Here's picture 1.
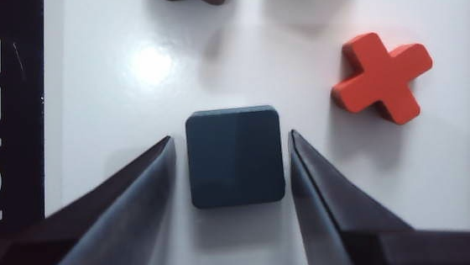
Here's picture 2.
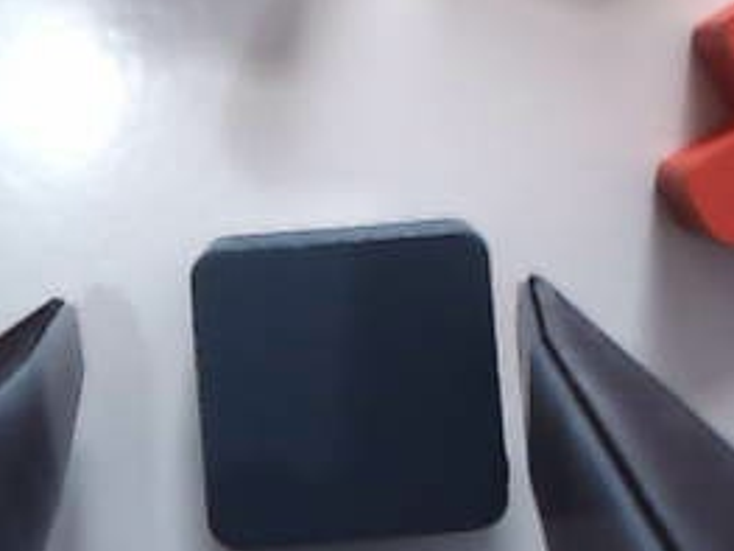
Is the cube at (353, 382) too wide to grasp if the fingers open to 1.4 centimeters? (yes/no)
yes
